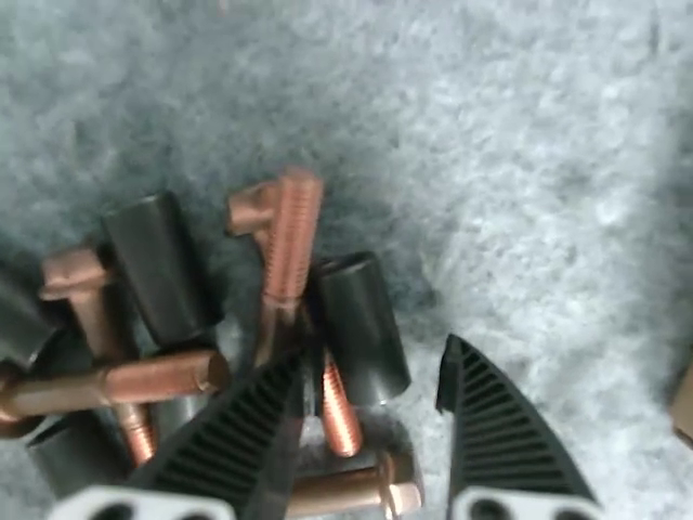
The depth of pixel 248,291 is 12.5 cm.
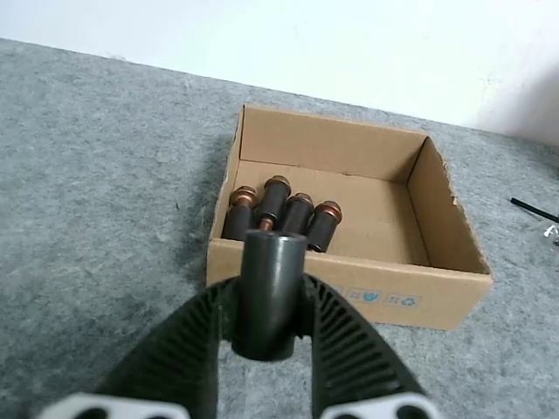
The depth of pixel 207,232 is 26.6 cm.
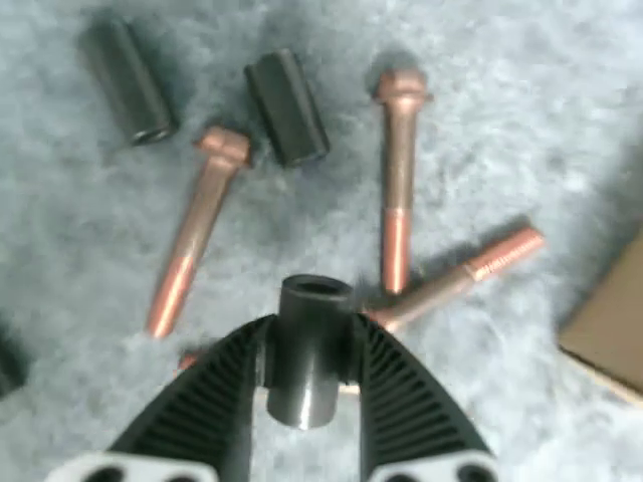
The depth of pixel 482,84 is 15.6 cm.
